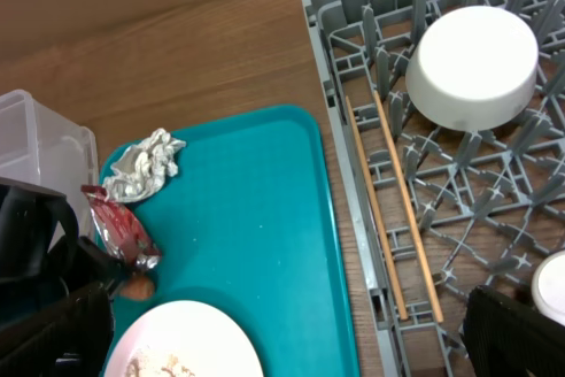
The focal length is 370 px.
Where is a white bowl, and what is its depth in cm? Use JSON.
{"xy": [470, 74], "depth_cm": 32.5}
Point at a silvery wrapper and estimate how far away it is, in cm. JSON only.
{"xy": [144, 166], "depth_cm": 46.2}
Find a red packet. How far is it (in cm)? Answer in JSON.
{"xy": [131, 246], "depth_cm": 43.0}
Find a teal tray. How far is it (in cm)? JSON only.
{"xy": [238, 217], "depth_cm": 44.0}
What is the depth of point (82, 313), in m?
0.082
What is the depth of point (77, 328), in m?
0.080
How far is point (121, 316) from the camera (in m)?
0.442
